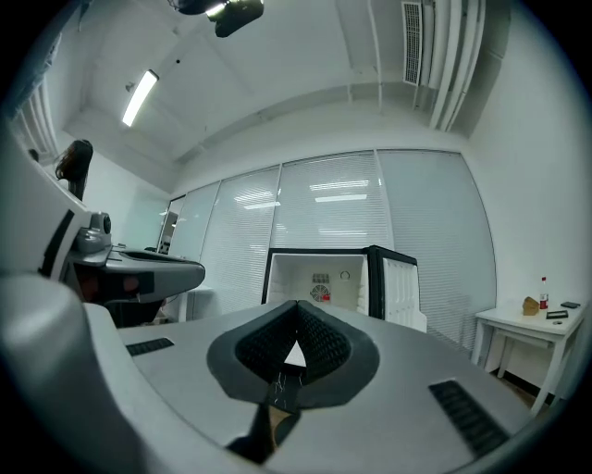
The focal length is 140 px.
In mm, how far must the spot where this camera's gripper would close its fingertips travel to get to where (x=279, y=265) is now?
525

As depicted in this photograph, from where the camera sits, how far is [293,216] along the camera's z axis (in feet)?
4.518

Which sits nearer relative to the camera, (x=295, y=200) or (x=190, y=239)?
(x=295, y=200)

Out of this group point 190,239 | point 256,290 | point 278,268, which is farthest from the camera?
point 190,239

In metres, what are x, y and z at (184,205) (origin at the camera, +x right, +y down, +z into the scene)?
(-2.279, -0.485, 2.286)

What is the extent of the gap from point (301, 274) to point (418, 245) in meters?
0.973

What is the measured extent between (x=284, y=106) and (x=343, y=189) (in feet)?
6.299

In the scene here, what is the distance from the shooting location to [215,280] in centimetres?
147.2

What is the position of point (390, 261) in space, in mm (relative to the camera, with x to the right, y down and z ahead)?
(361, 126, 481)

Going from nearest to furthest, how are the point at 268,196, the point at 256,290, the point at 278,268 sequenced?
the point at 278,268 → the point at 256,290 → the point at 268,196

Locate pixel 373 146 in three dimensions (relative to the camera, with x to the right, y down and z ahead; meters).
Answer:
(0.818, -0.911, 1.291)

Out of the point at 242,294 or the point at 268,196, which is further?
the point at 268,196

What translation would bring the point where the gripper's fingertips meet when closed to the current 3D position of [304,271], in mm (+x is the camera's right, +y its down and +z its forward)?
(38, 174, 618)

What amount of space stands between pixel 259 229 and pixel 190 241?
54.04 inches

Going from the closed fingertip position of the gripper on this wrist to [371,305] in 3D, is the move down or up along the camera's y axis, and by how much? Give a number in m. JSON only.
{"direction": "down", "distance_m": 0.204}

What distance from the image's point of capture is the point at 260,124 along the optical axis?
2.186m

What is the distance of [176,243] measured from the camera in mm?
2013

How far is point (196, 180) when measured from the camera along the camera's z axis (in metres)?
2.388

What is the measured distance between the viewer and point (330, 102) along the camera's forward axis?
1.767 meters

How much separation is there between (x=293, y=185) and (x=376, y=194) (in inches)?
33.90

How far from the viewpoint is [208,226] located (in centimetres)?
179.1

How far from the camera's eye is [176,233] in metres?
2.104

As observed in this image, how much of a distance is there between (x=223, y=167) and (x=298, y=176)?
1.524m

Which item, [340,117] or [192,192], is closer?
[340,117]

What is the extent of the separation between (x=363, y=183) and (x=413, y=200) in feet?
1.594

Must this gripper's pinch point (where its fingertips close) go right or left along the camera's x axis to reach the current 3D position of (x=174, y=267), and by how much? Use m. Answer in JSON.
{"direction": "left", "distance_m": 0.115}

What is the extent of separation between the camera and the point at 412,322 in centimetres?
46.2
